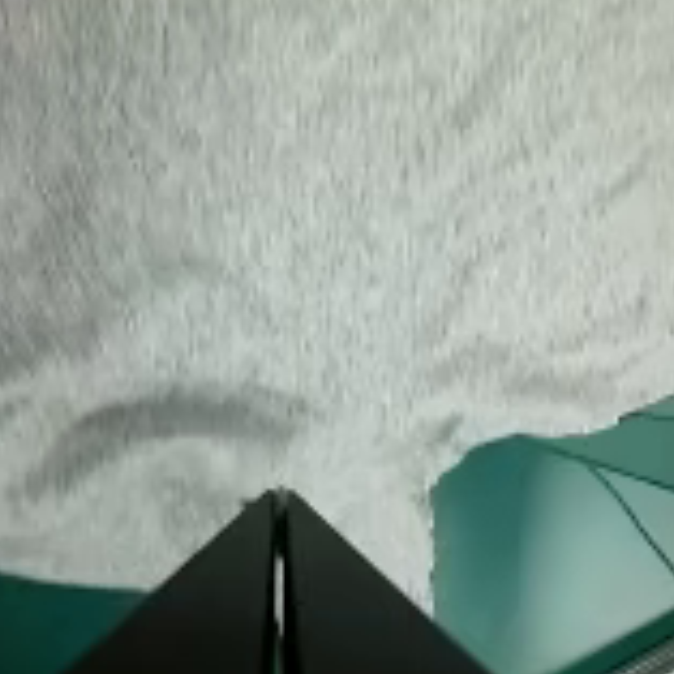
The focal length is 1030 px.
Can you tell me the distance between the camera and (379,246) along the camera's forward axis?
31.2 centimetres

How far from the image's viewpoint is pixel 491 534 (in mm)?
423

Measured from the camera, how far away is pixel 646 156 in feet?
1.191

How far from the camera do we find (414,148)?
30.3 cm

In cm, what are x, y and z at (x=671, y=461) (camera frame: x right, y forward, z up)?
(15.2, 47.8, -5.7)

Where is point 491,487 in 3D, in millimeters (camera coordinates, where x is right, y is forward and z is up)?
(60, 407, -59)

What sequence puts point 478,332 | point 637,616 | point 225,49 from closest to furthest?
point 225,49, point 478,332, point 637,616

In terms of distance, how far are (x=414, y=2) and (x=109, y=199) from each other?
0.325ft

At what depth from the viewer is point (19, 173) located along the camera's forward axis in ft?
0.788

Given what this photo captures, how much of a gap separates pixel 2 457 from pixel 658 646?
409 mm

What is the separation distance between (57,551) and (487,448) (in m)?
0.171

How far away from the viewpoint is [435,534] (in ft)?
1.309

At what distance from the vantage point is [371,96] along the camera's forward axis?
287mm

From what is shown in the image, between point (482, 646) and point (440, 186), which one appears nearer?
point (440, 186)

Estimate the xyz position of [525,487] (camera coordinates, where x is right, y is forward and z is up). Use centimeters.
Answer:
(7.6, 42.1, -6.1)

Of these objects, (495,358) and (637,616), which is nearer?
(495,358)

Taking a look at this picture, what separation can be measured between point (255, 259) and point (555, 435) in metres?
0.175

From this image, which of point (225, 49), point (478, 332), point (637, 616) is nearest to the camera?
point (225, 49)

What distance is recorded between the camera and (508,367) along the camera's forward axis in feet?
1.218

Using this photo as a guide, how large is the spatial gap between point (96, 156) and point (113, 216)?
1.7 cm

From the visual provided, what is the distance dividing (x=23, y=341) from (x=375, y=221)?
0.108 meters

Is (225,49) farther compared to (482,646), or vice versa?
(482,646)

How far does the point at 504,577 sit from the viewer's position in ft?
1.453
